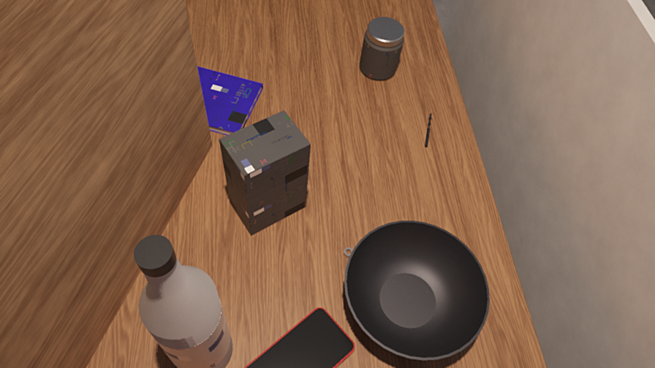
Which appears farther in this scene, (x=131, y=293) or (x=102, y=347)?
(x=131, y=293)

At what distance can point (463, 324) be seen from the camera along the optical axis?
661mm

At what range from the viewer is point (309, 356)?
64.6 centimetres

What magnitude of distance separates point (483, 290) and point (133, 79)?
505mm

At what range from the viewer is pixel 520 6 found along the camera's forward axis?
90.9 centimetres

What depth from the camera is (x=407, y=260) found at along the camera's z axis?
2.388 feet

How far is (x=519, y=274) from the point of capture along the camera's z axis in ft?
3.107

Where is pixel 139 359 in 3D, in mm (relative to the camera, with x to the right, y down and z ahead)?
(-241, 225, 635)

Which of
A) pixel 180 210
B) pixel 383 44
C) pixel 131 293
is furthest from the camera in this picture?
pixel 383 44

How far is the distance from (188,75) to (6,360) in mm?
383

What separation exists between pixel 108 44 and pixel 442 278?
1.708 ft

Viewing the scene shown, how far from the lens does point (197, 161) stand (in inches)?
30.75

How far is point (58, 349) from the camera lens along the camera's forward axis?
550 millimetres

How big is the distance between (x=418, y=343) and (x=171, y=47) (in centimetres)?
48.8

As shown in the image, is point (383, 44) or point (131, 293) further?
point (383, 44)

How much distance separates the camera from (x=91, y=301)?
0.589 meters

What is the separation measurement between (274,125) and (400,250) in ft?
0.849

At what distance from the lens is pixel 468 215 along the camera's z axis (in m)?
0.791

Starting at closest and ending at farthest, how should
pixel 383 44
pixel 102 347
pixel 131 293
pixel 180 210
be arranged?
pixel 102 347
pixel 131 293
pixel 180 210
pixel 383 44

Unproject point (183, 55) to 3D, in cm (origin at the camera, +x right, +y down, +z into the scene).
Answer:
(-18.2, -16.2, 62.8)

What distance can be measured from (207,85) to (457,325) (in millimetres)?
570

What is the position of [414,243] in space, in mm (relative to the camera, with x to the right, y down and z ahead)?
(126, 87, 723)

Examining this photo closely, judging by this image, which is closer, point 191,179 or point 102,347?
point 102,347
